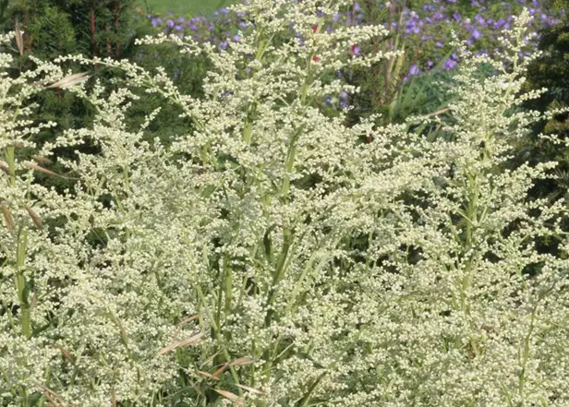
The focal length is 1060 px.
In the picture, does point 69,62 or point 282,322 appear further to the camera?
point 69,62

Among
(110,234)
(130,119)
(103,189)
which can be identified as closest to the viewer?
(103,189)

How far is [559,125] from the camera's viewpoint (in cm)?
491

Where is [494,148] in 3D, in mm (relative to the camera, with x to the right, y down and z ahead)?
(676, -178, 3416)

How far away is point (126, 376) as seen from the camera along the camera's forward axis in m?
2.73

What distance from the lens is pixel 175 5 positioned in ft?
48.2

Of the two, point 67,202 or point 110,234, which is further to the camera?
point 110,234

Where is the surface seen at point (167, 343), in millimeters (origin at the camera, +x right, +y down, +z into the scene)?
(-311, 374, 2843)

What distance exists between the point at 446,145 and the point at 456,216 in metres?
1.95

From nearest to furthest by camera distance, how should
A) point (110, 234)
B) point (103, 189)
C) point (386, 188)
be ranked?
1. point (386, 188)
2. point (103, 189)
3. point (110, 234)

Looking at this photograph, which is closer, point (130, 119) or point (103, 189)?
point (103, 189)

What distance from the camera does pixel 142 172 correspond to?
142 inches

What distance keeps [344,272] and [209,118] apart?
97 centimetres

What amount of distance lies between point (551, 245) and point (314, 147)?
1.97 metres

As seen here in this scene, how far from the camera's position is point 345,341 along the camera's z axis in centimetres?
318

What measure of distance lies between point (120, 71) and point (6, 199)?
257 centimetres

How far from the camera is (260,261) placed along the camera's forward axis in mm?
3096

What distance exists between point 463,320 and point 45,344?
4.48 ft

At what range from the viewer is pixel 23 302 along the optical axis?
282cm

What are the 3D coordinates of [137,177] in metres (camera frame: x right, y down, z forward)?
(-0.47, -0.08, 3.38)

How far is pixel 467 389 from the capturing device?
2835 millimetres

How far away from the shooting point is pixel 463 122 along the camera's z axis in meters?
3.48

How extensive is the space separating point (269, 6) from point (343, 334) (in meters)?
1.43
